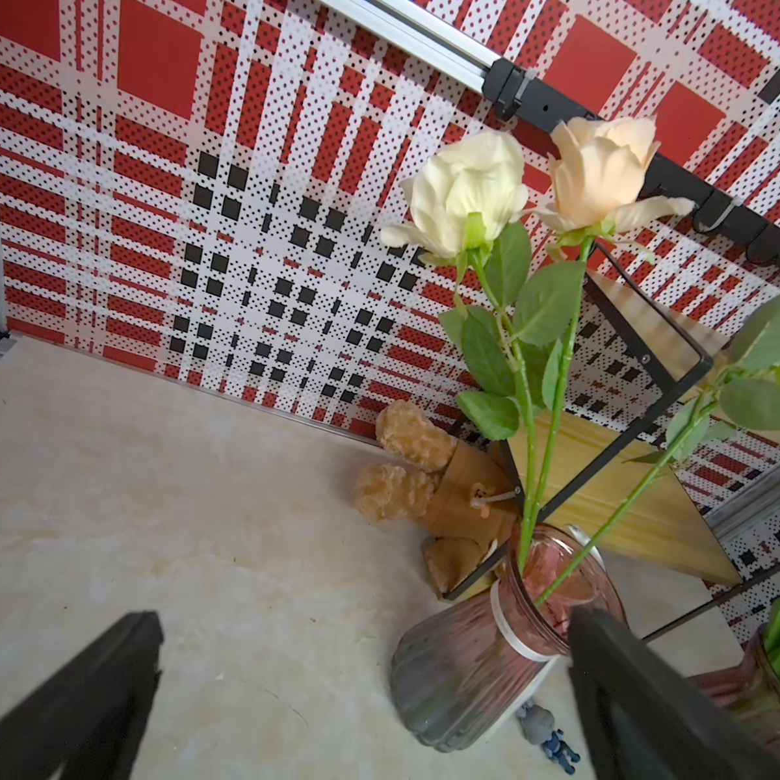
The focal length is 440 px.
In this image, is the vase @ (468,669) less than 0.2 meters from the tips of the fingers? No.
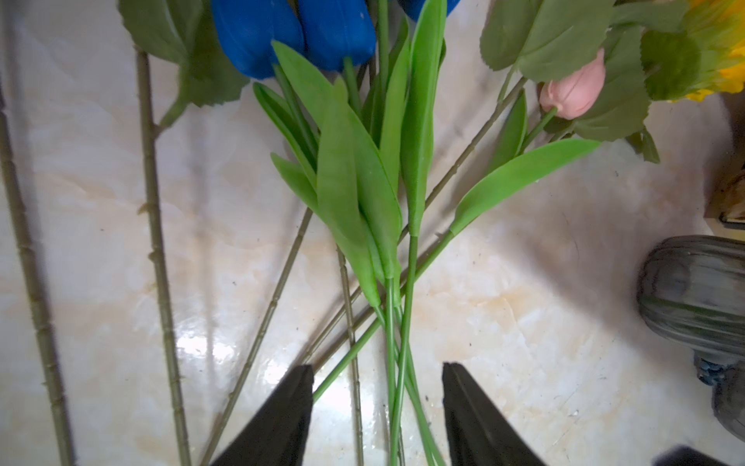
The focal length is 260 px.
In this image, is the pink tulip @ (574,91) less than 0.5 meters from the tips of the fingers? Yes.
